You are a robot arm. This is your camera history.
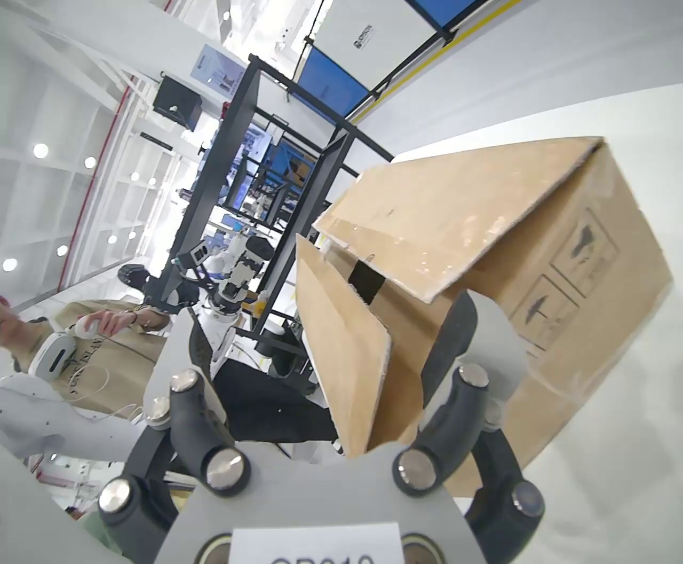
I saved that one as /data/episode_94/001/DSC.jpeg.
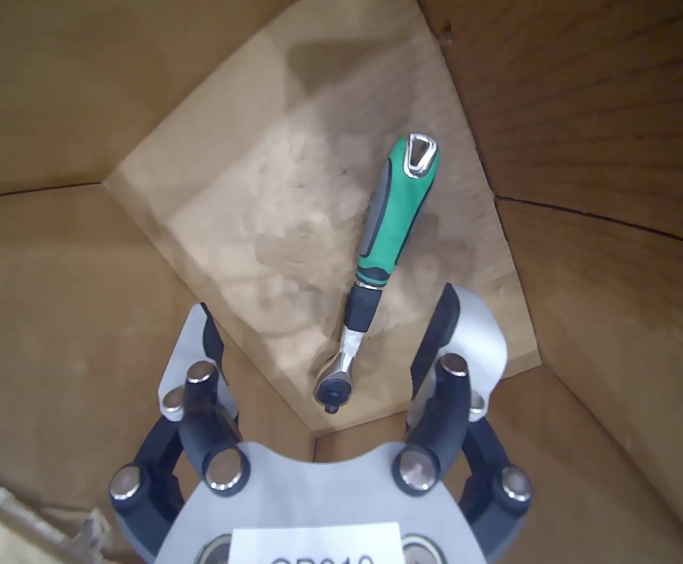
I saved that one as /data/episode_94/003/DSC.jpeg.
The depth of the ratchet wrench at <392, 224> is 152 mm.
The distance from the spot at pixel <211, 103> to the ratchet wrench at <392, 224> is 135 mm.
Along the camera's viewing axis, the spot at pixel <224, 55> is 135 mm out.
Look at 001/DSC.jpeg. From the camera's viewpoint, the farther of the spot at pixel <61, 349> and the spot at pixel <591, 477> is the spot at pixel <61, 349>.
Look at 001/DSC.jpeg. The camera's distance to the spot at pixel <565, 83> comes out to 1055 mm.
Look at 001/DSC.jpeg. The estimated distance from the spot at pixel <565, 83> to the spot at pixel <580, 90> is 123 mm.
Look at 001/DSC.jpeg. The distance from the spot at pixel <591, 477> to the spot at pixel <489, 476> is 204 mm.
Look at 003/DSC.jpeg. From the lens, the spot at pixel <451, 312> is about 94 mm away.
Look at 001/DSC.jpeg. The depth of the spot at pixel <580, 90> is 973 mm.
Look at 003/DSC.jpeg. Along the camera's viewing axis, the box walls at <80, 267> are 139 mm out.
